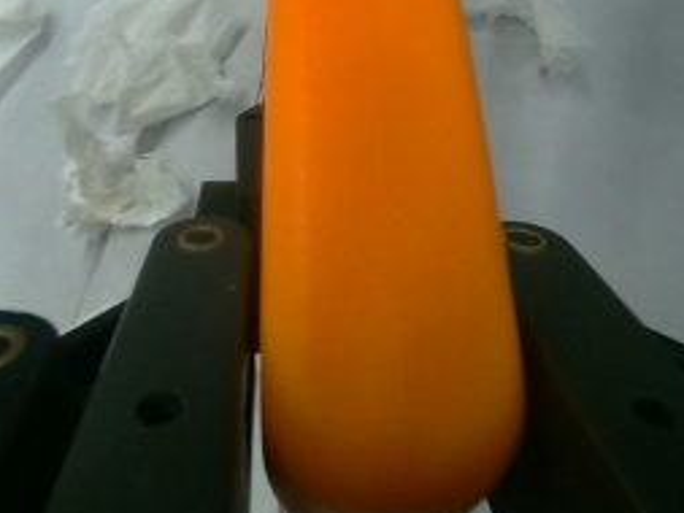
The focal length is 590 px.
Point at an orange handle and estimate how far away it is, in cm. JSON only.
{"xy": [390, 346], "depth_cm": 6.4}
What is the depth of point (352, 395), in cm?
6.2
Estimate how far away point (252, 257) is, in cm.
8.5
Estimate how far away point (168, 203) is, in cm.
18.9
